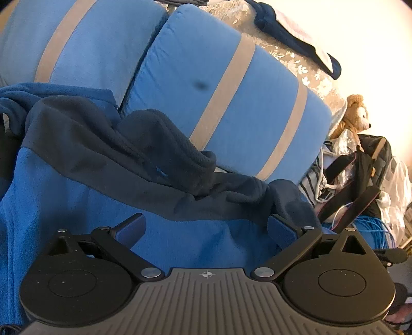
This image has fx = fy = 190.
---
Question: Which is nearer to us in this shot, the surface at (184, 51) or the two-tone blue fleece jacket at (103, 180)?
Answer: The two-tone blue fleece jacket at (103, 180).

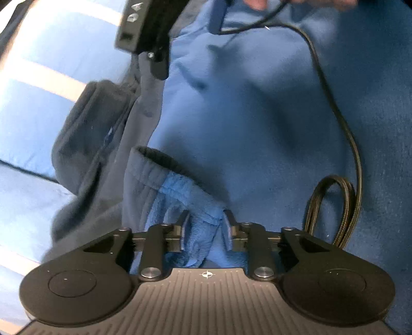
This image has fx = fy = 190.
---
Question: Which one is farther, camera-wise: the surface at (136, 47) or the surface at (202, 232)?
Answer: The surface at (202, 232).

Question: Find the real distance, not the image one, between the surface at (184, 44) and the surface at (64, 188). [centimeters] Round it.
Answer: 38 centimeters.

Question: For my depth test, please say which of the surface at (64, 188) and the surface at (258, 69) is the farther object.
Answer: The surface at (64, 188).

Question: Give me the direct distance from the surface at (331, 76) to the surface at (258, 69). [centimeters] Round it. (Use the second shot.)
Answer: 8 centimeters.

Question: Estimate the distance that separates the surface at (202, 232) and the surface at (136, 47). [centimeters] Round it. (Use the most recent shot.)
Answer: 14 centimeters.

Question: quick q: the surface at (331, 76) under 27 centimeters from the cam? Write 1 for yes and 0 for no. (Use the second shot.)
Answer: 1

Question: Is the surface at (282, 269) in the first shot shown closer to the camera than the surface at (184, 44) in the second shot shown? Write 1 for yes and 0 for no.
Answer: 1

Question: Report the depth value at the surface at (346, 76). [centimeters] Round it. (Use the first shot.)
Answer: 77 centimeters.

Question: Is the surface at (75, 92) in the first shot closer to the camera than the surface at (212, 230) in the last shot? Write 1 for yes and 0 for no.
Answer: 0

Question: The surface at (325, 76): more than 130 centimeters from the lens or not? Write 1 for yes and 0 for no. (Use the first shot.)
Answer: 0

